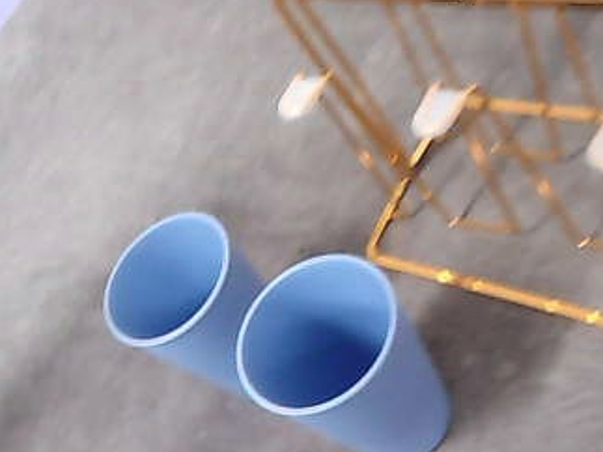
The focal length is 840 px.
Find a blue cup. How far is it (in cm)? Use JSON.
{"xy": [333, 357], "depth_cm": 45.1}
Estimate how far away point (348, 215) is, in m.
0.554
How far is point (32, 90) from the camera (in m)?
0.818
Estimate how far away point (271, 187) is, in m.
0.600
